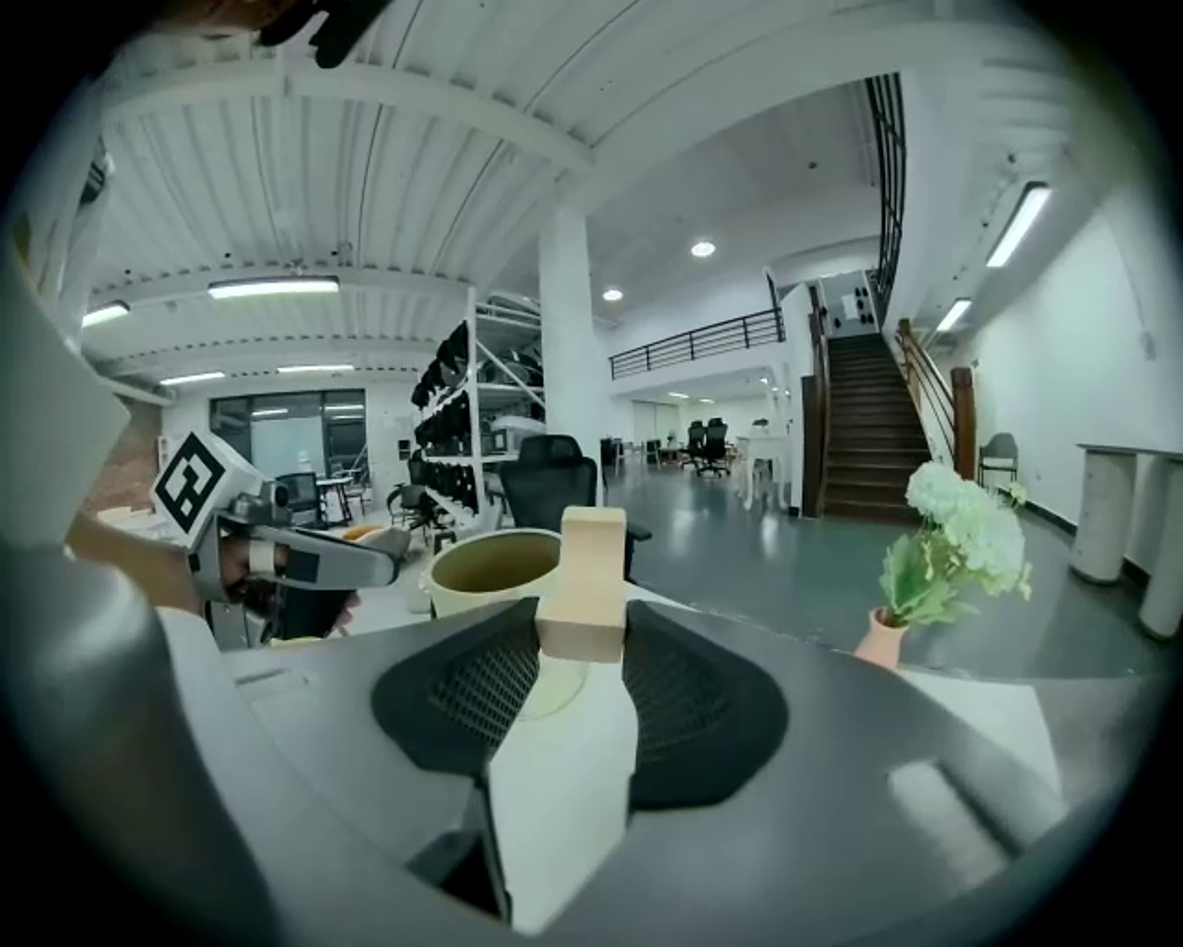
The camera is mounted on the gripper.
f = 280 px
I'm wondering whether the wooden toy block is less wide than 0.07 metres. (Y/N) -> Y
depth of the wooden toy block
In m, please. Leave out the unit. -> 0.11
